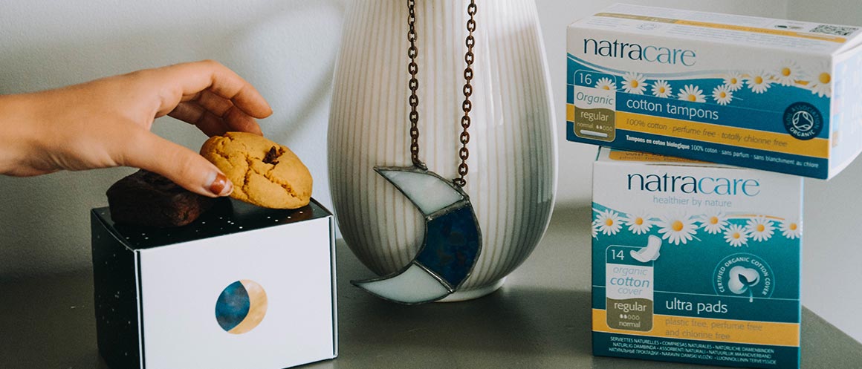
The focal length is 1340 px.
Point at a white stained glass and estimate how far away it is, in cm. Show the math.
Pixel: (408, 286)
Opposite edges: (356, 283), (448, 290)
Apparent size = √((448 − 356)² + (290 − 283)²) = 92 px
True size ≈ 4.9 cm
Distance = focal length × true size / apparent size = 1340 × 4.9 / 92 = 71.4 cm
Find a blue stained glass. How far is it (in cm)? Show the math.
Pixel: (451, 245)
Opposite edges: (443, 278), (462, 207)
Apparent size = √((462 − 443)² + (278 − 207)²) = 73 px
True size ≈ 3.8 cm
Distance = focal length × true size / apparent size = 1340 × 3.8 / 73 = 69.8 cm
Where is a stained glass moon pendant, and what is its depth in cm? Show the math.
Pixel: (437, 242)
Opposite edges: (423, 303), (441, 177)
Apparent size = √((441 − 423)² + (303 − 177)²) = 127 px
True size ≈ 6.6 cm
Distance = focal length × true size / apparent size = 1340 × 6.6 / 127 = 69.6 cm
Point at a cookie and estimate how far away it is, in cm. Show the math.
Pixel: (260, 170)
Opposite edges: (206, 140), (310, 197)
Apparent size = √((310 − 206)² + (197 − 140)²) = 119 px
True size ≈ 5.9 cm
Distance = focal length × true size / apparent size = 1340 × 5.9 / 119 = 66.4 cm
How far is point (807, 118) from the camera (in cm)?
60.9
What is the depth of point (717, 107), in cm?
63.1
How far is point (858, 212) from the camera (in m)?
0.847
